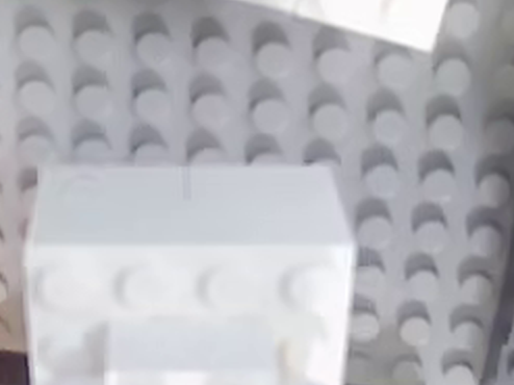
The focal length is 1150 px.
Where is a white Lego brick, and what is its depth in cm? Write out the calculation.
Pixel: (157, 265)
Endpoints: (28, 276), (352, 276)
Apparent size = 352 − 28 = 324 px
Actual size ≈ 3.3 cm
Distance from the camera = focal length × actual size ÷ apparent size = 1150 × 3.3 ÷ 324 = 11.7 cm
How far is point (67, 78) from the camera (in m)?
0.159
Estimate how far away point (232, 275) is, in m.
0.115
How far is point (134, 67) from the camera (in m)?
0.156
